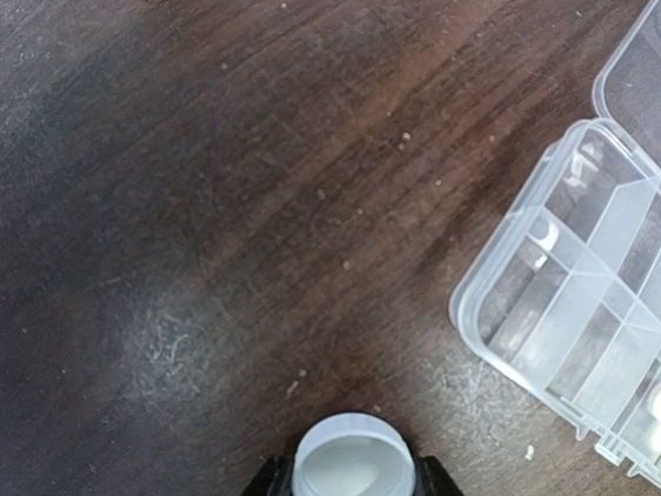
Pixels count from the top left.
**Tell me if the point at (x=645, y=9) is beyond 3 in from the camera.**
yep

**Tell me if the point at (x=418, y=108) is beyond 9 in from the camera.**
nope

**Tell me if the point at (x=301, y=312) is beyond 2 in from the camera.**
yep

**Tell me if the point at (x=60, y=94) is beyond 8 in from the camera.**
nope

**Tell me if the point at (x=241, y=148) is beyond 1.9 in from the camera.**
yep

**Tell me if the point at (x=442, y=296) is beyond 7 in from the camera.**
nope

